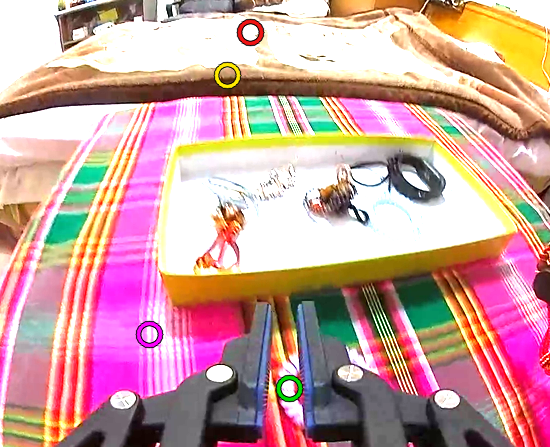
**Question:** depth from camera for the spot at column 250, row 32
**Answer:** 1152 millimetres

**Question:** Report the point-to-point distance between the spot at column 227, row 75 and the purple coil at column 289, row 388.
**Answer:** 537 millimetres

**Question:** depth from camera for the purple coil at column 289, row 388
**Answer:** 154 millimetres

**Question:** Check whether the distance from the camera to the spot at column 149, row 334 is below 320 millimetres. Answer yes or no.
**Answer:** yes

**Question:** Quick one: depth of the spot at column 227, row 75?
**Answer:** 536 millimetres

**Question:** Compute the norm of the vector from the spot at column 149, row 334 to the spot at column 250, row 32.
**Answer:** 1312 millimetres

